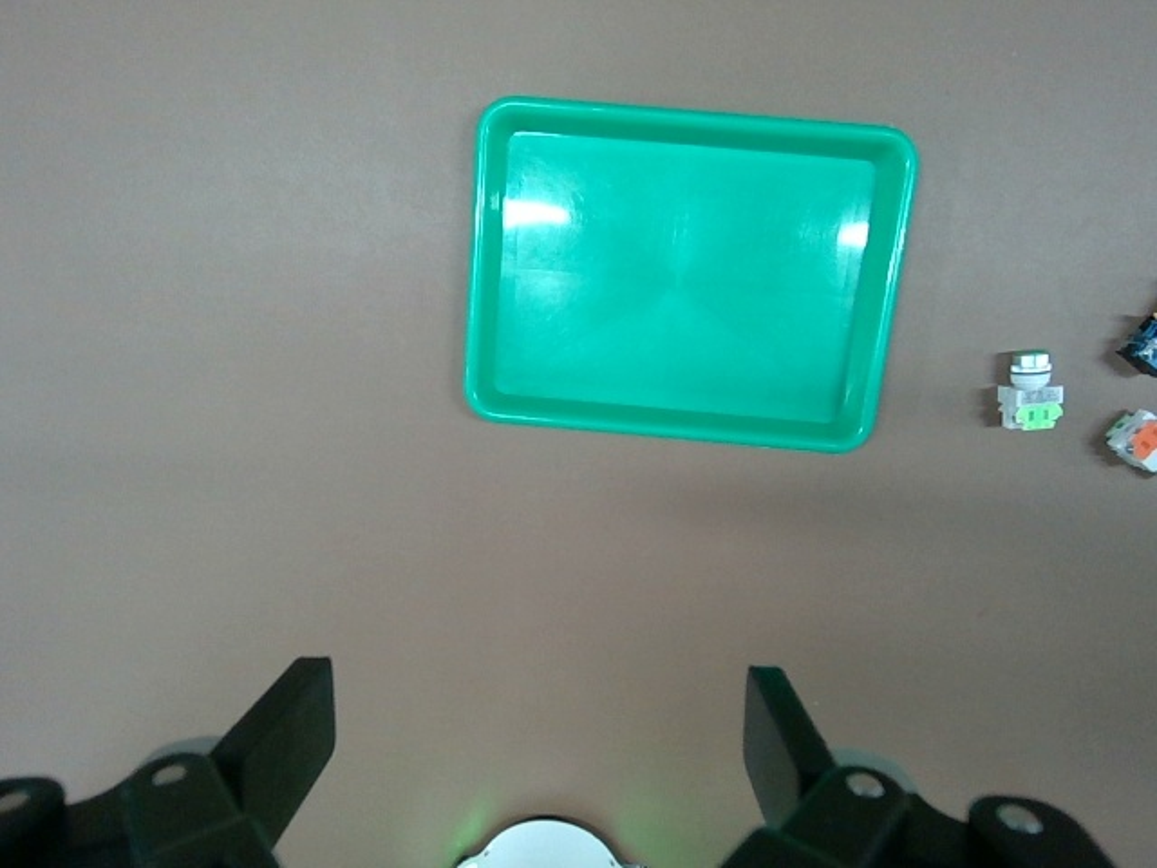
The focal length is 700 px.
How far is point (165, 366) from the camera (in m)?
0.608
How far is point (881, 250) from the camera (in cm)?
55.1
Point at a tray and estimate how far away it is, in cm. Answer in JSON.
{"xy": [684, 272], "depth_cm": 57.4}
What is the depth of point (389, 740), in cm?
68.4
